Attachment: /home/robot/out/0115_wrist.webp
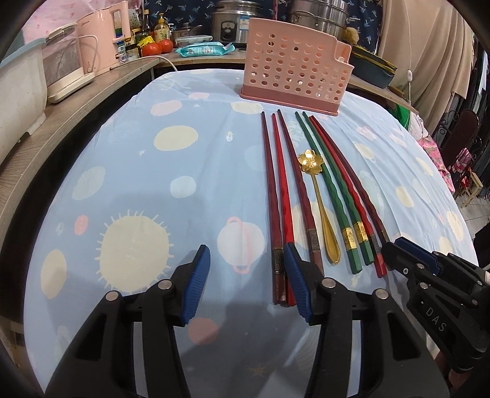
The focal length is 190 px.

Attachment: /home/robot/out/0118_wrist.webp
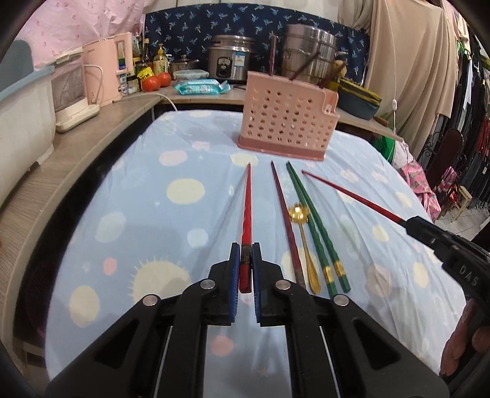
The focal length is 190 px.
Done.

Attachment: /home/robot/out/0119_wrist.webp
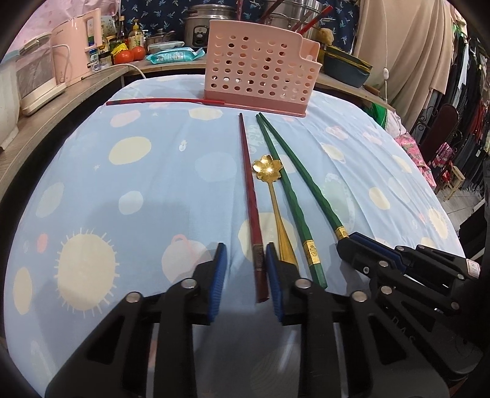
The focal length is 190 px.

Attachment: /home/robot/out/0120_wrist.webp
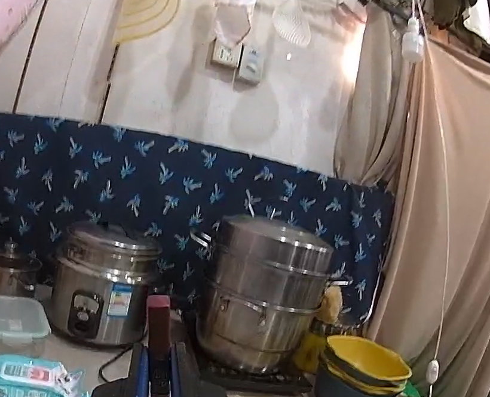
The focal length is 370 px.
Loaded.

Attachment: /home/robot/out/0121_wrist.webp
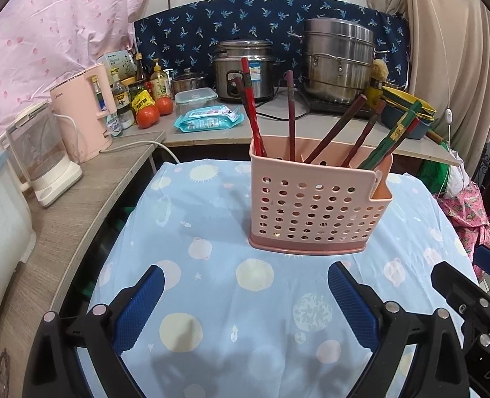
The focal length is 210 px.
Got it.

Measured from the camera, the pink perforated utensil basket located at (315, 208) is 230 mm away.
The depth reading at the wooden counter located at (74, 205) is 310 mm.
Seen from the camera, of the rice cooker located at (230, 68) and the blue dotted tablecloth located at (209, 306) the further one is the rice cooker.
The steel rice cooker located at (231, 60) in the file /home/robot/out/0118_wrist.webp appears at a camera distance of 690 mm.
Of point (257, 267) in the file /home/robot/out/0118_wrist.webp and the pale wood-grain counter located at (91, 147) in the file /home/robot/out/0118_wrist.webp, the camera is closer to point (257, 267) in the file /home/robot/out/0118_wrist.webp.
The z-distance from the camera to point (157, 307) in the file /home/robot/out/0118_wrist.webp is 60 mm.
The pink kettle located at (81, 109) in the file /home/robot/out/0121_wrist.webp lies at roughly 375 mm from the camera.
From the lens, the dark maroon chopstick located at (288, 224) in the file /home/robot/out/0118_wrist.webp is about 226 mm away.
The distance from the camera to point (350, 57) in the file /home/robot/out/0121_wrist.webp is 503 mm.
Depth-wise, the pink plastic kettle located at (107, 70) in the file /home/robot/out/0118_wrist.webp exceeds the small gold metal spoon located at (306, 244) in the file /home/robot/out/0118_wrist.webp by 155 mm.
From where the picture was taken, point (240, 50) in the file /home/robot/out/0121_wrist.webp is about 614 mm away.
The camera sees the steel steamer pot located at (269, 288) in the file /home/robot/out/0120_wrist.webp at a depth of 730 mm.
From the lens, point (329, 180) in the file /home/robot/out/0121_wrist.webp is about 201 mm away.
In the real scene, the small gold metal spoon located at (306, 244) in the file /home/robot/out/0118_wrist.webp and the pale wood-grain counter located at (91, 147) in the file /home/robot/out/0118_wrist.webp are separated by 369 mm, point to point.
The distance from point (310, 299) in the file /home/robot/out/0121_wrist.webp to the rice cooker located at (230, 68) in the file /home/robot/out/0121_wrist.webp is 747 mm.
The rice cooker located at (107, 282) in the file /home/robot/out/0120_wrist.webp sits 711 mm from the camera.
